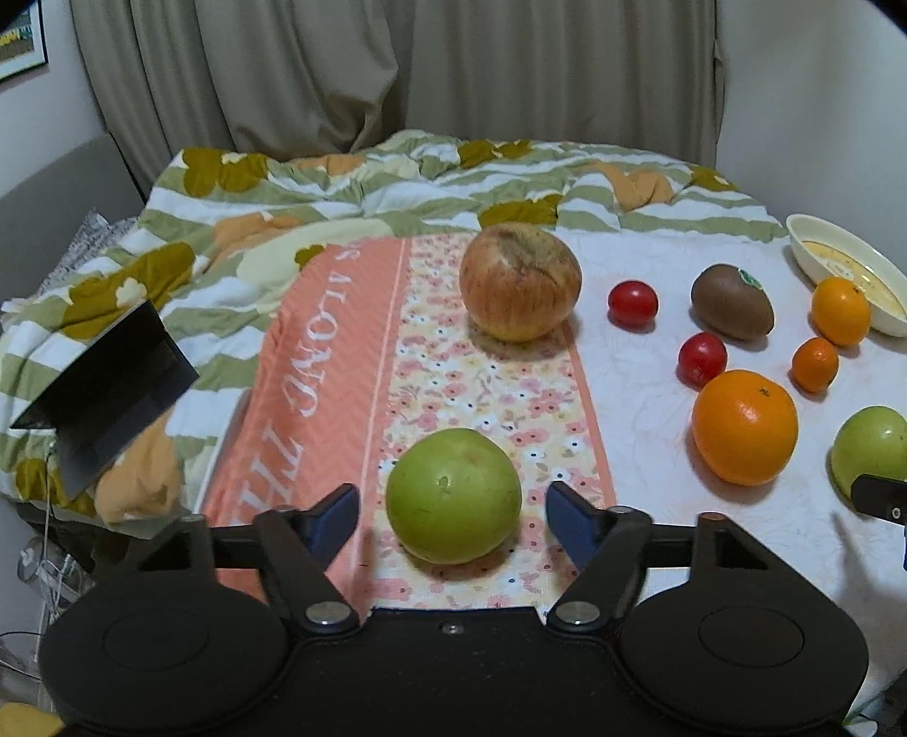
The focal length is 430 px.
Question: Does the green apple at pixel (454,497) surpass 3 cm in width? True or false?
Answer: true

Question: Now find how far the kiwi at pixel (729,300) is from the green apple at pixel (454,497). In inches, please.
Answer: Roughly 8.7 in in a straight line.

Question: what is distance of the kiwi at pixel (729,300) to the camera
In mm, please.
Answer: Its depth is about 229 mm.

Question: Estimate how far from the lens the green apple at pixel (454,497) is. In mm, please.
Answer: I'd estimate 143 mm.

